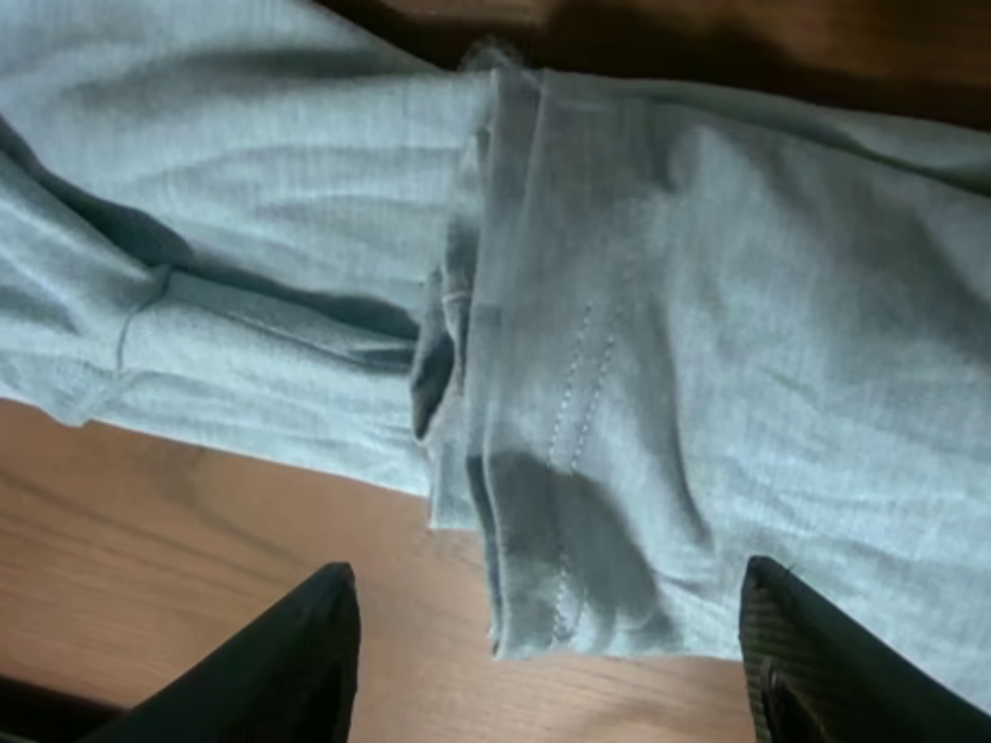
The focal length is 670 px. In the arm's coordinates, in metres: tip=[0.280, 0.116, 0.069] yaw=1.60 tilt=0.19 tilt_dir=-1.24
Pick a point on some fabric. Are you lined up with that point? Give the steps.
Fabric: at (742, 322)
Spot straight below the gripper: (594, 410)
Offset right in the picture ≈ 0.028 m
Offset up in the picture ≈ 0.022 m
Picture right, in the arm's axes = (cos(yaw), sin(yaw)) = (cos(1.60), sin(1.60)) = (-0.029, 1.000)
Picture up, in the arm's axes = (-sin(yaw), cos(yaw)) = (-1.000, -0.029)
Move = offset right * picture right + offset up * picture up = 0.028 * (-0.029, 1.000) + 0.022 * (-1.000, -0.029) = (-0.023, 0.027) m
Target = tip + move = (0.280, 0.116) + (-0.023, 0.027) = (0.257, 0.143) m
Distance to move = sqrt((-0.023)^2 + 0.027^2) = 0.035 m
Lined up (within 0.02 m)? 0.035 >= 0.02, so no
